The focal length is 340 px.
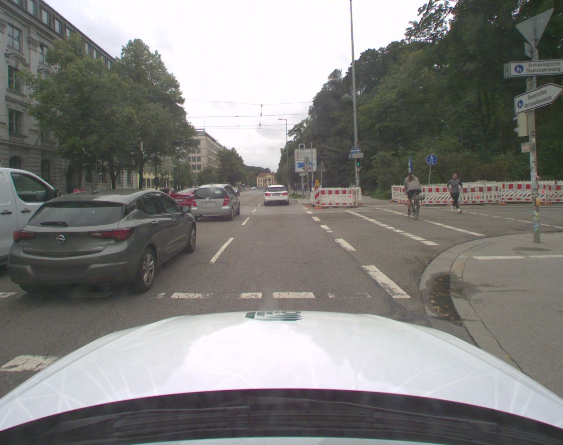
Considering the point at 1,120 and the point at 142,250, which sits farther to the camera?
the point at 1,120

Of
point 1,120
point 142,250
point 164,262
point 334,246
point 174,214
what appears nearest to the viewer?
point 142,250

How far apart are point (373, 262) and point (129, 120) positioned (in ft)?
90.1

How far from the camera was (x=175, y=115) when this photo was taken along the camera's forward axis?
40647mm

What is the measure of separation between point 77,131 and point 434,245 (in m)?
32.5

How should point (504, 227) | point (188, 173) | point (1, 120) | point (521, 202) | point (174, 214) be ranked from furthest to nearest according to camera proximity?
point (188, 173) > point (1, 120) > point (521, 202) > point (504, 227) > point (174, 214)

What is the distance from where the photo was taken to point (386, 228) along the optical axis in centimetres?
1134

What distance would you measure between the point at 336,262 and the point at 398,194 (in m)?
17.4

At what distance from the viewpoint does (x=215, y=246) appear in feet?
27.9

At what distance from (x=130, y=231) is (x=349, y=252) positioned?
466 cm

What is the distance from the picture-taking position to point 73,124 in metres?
26.5

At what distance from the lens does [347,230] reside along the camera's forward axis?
11.0m

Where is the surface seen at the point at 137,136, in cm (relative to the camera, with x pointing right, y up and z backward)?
(-1230, 720, -2790)

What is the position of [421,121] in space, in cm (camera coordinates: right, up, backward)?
(1550, 1111, -3749)

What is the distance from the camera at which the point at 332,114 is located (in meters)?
44.1

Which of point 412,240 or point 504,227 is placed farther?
point 504,227

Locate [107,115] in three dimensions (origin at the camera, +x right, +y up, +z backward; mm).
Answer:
(-14197, 8612, -26376)

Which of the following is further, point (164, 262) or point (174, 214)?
point (174, 214)

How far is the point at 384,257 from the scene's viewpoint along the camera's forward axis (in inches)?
277

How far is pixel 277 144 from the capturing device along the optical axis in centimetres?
3598

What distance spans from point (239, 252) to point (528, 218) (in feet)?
37.9

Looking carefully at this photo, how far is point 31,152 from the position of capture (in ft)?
110

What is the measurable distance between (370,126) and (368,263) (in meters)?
34.9
